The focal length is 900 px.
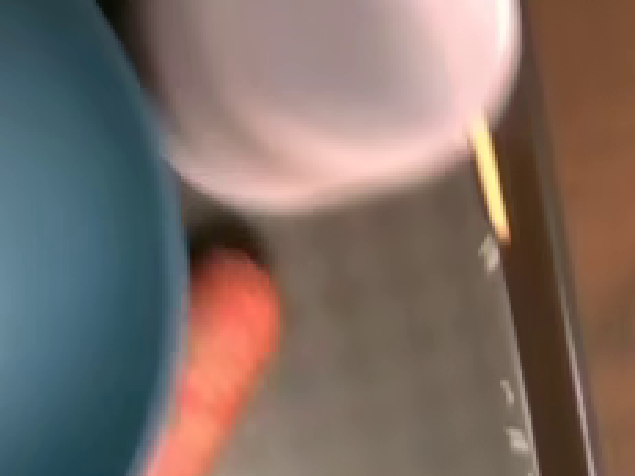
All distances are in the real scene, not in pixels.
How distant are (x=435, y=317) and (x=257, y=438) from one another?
5.9cm

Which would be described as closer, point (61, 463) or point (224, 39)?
point (224, 39)

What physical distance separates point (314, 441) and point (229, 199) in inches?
2.76

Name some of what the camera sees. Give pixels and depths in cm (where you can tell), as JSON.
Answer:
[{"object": "whitish-pink cup", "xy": [331, 15], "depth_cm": 15.3}, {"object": "orange carrot", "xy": [196, 400]}]

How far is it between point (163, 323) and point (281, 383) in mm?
57

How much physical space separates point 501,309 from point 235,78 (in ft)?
0.424

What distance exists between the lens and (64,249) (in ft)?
0.724

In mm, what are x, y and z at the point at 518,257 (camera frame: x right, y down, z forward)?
(58, 5, 253)

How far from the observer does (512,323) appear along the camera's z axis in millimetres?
255

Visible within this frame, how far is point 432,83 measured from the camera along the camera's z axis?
15.8 centimetres

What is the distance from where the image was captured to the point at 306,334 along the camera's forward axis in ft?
0.794

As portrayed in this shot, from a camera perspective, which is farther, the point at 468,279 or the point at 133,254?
the point at 468,279

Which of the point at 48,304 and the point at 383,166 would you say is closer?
the point at 383,166

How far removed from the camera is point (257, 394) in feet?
0.789

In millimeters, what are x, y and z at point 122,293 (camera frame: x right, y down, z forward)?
(-42, 13, 207)

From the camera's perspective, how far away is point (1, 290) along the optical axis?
8.79 inches

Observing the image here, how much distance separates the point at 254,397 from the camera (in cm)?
24.0

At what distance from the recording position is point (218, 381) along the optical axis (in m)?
0.215
